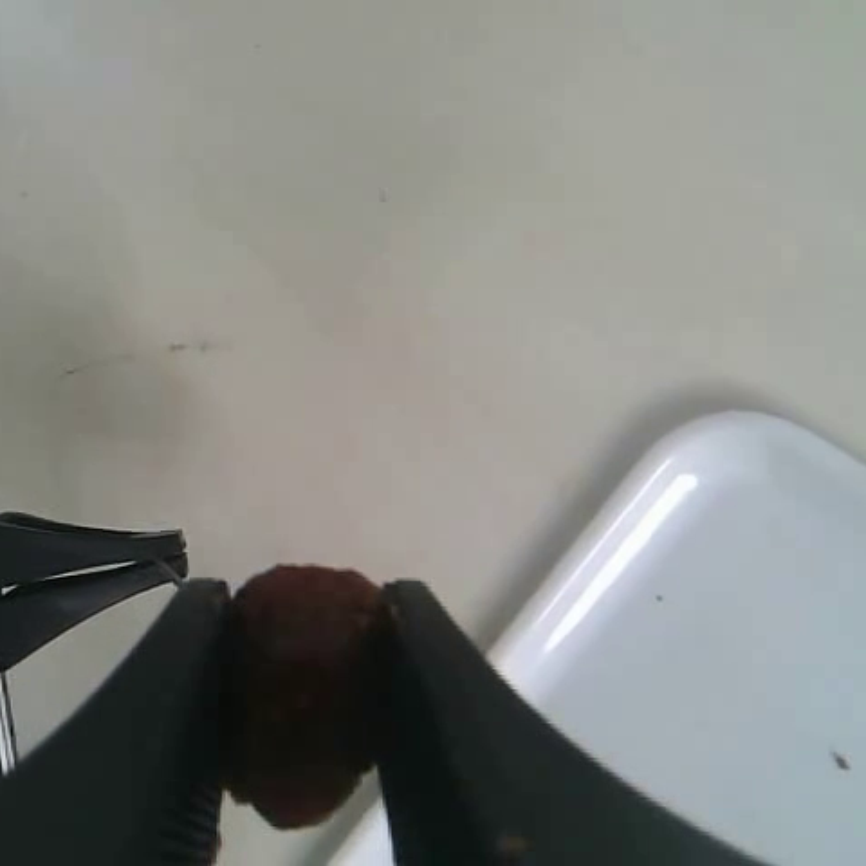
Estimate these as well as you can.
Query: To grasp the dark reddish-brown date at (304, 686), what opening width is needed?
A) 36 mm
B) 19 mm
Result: B
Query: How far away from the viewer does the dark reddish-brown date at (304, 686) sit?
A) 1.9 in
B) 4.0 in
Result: B
